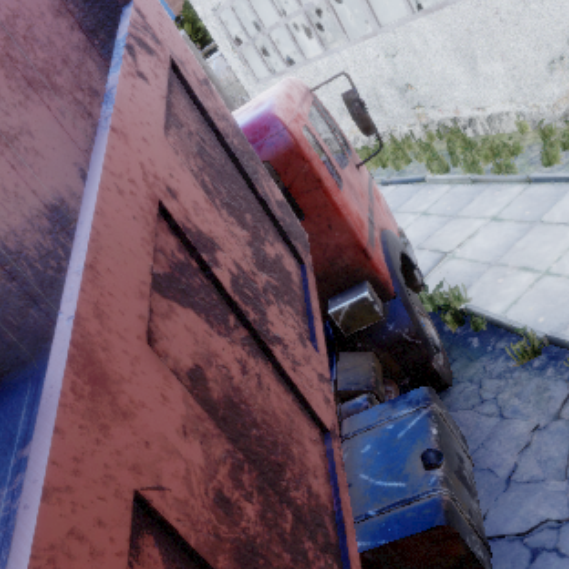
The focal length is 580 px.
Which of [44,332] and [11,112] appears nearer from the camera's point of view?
[11,112]

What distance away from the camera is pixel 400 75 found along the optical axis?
1395cm

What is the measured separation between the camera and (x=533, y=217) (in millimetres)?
8725

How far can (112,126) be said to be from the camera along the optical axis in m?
2.23

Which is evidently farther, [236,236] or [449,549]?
[449,549]

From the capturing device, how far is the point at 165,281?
2098 mm

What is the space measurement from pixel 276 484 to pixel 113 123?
1.43 meters

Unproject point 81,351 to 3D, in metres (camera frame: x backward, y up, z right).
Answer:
(-1.55, -0.18, -0.51)

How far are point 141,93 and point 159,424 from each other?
1488 millimetres

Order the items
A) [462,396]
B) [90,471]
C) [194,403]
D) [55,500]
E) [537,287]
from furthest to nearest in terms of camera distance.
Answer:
[537,287], [462,396], [194,403], [90,471], [55,500]

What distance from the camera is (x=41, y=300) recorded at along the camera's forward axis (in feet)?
13.6

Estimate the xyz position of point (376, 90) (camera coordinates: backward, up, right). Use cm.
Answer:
(-1516, 486, 242)

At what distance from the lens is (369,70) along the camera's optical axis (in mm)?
14865

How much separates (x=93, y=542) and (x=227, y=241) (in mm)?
1523

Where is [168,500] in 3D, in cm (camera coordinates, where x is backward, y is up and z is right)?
(-154, -57, -30)

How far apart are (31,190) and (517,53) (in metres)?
9.62

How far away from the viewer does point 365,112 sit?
6.28 m

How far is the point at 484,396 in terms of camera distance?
624 centimetres

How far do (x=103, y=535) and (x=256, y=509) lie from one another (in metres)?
0.63

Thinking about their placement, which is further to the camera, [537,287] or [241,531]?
[537,287]

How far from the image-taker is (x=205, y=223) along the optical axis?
251 centimetres

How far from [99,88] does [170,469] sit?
8.36ft

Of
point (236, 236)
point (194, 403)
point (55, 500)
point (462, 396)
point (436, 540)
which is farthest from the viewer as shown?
point (462, 396)
